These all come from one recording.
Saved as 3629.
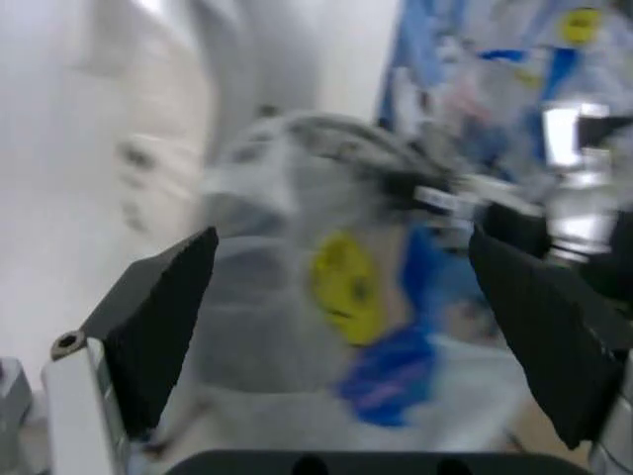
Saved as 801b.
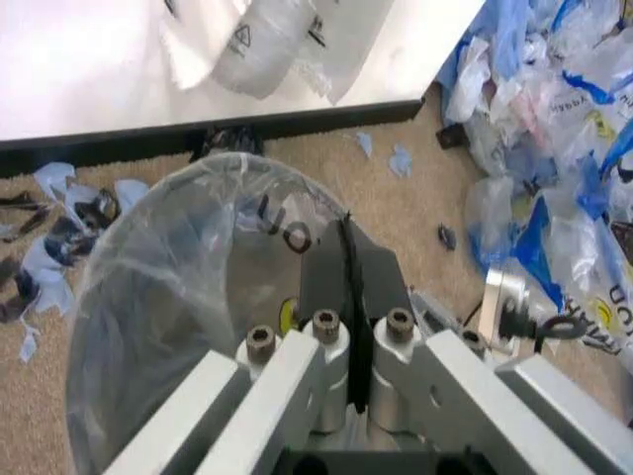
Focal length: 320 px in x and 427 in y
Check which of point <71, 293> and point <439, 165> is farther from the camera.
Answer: point <439, 165>
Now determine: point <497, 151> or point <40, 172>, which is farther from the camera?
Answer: point <497, 151>
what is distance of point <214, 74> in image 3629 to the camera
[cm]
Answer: 34.5
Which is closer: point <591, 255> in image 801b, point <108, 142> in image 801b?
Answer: point <108, 142> in image 801b
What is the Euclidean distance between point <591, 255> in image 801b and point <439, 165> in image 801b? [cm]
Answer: 35.2
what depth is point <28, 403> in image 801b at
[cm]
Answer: 37.8
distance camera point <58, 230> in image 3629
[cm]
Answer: 34.9
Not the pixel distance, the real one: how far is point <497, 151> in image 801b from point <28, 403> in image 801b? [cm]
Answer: 95.8
